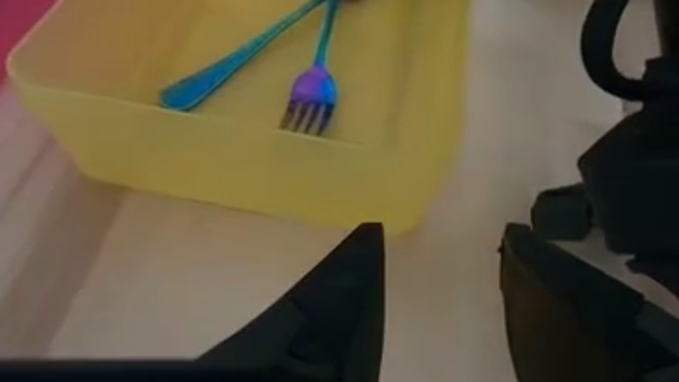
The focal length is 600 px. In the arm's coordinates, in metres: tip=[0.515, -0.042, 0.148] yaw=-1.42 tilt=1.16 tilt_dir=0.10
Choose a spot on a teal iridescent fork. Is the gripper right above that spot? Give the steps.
Teal iridescent fork: at (193, 89)
Going straight down, the gripper lands: below the image
Offset right in the image ≈ -0.109 m
Offset up in the image ≈ 0.193 m
Image right, in the arm's axes = (cos(yaw), sin(yaw)) = (cos(-1.42), sin(-1.42)) = (0.150, -0.989)
Image up, in the arm's axes = (-sin(yaw), cos(yaw)) = (0.989, 0.150)
Move = offset right × image right + offset up × image up = -0.109 × (0.150, -0.989) + 0.193 × (0.989, 0.150) = (0.175, 0.137) m
New position = tip + move = (0.515, -0.042) + (0.175, 0.137) = (0.690, 0.095) m
Distance to move = √(0.175² + 0.137²) = 0.222 m
Lined up (within 0.02 m)? 0.222 ≥ 0.02, so no
